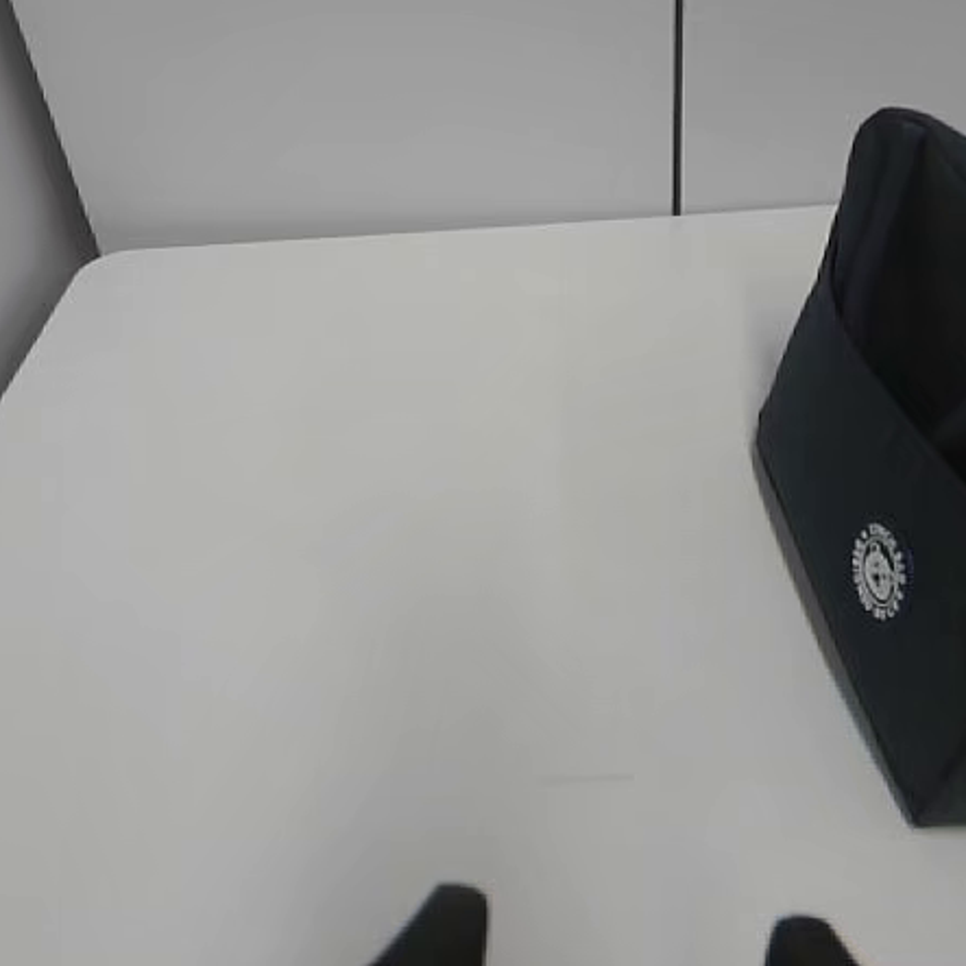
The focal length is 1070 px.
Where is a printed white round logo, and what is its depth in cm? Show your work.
Pixel: (884, 576)
Edge pixels: (879, 524), (879, 620)
Size in the image = 620 − 524 = 96 px
True size ≈ 3.4 cm
Distance = focal length × true size / size in the image = 1070 × 3.4 / 96 = 37.9 cm
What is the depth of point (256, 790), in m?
0.384
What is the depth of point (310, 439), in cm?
53.8
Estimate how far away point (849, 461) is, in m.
0.412
